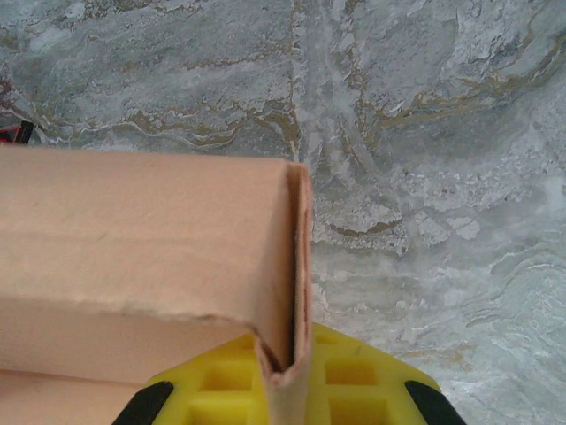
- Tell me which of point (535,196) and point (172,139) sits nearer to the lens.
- It's point (535,196).
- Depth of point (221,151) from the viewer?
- 22 centimetres or so.
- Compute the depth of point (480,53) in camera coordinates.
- Depth: 19 centimetres.
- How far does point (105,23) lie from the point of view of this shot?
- 25 centimetres, roughly.
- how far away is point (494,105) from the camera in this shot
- The camera is 18 centimetres from point (494,105).
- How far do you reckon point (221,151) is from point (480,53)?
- They're about 16 centimetres apart.
